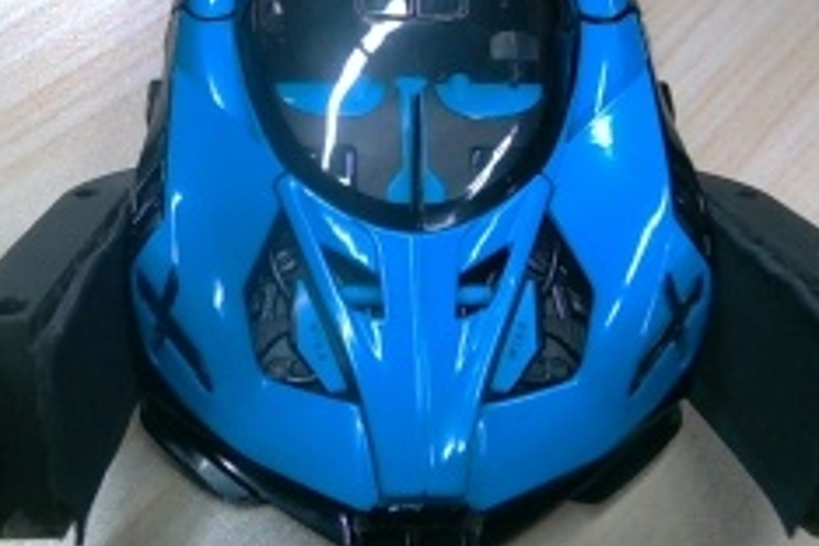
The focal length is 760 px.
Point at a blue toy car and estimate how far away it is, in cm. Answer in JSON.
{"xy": [418, 243], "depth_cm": 7.9}
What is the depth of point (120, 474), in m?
0.095
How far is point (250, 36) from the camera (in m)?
0.090
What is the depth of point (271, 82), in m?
0.087
